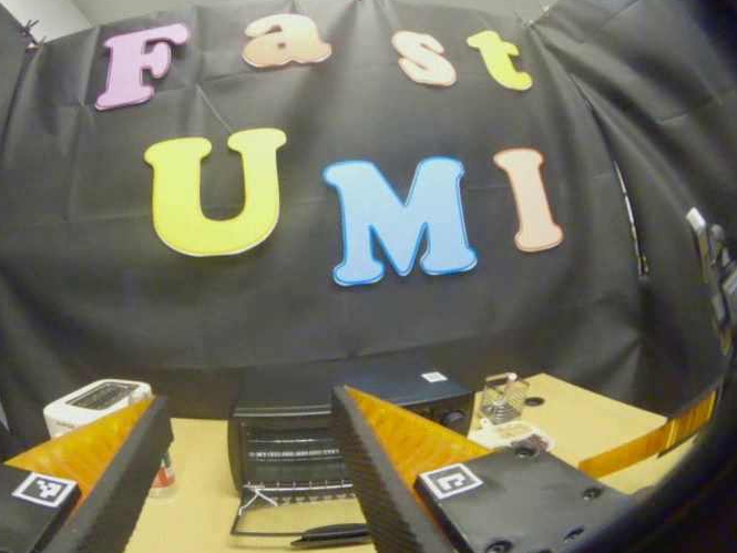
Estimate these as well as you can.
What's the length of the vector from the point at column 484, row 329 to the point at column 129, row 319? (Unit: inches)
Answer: 34.5
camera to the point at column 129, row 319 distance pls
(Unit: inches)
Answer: 26.7
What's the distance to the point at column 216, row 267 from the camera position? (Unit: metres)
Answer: 0.738
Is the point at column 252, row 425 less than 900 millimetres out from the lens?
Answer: yes
